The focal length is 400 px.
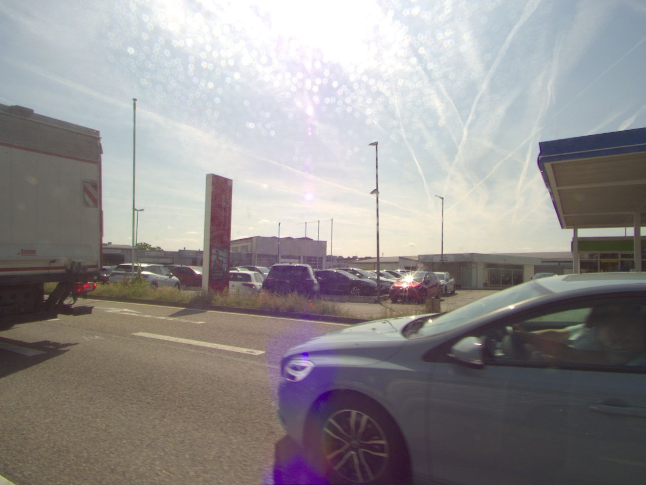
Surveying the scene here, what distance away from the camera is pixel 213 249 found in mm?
13536

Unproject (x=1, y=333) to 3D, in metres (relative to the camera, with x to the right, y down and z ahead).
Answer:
(-6.15, 1.67, 7.22)

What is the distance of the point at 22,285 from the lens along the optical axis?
249 inches

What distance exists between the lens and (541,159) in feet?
44.6

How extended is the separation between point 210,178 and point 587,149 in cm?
1220

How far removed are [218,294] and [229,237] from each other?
9.32ft

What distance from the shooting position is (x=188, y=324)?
8.62 meters

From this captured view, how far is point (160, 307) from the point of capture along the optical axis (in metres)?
11.6

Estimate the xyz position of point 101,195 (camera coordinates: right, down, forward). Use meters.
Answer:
(-4.02, -0.81, 7.01)

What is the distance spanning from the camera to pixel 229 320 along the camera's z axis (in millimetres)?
9391

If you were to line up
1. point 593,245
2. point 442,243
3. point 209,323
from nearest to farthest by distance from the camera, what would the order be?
point 209,323
point 593,245
point 442,243

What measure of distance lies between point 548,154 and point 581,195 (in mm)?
7071

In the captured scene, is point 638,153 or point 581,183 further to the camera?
point 581,183

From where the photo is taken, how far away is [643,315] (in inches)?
88.0

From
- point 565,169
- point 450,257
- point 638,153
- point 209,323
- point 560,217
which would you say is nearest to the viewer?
point 209,323

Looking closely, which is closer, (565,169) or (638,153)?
(638,153)

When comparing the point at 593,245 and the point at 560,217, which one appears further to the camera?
the point at 593,245

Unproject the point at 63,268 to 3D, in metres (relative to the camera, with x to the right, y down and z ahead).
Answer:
(-4.35, 0.42, 6.39)

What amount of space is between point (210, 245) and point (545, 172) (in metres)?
12.2

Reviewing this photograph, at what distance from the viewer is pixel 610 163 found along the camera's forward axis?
13.7 m

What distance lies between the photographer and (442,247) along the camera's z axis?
120 ft

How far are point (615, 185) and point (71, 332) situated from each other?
1920 centimetres

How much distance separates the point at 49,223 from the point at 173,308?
573 centimetres
